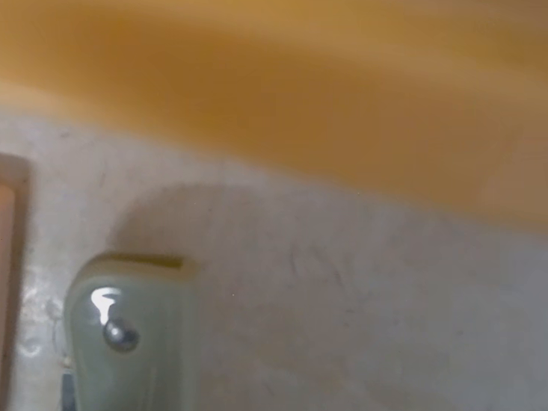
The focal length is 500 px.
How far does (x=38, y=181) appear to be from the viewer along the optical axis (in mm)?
82

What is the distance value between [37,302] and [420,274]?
0.068 m

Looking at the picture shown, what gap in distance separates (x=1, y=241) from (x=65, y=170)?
0.016 metres

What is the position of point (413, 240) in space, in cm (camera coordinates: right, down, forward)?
(2.2, 0.5, 9.5)

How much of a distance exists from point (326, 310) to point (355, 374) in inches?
0.52

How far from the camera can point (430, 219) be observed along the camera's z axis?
0.094 meters

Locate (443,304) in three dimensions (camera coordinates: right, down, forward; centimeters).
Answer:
(2.7, 1.6, 10.0)

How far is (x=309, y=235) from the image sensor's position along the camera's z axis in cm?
9.2

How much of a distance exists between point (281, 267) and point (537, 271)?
4.2cm

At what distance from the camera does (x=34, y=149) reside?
0.264 ft

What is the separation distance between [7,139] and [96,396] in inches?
1.69

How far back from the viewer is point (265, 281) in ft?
0.307

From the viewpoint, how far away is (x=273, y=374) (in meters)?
0.099

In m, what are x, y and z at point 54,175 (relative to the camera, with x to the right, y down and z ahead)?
(-0.038, -0.005, 0.082)

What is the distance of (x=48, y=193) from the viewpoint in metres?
0.083

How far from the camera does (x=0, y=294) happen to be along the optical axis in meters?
0.080

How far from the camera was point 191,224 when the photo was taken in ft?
0.291
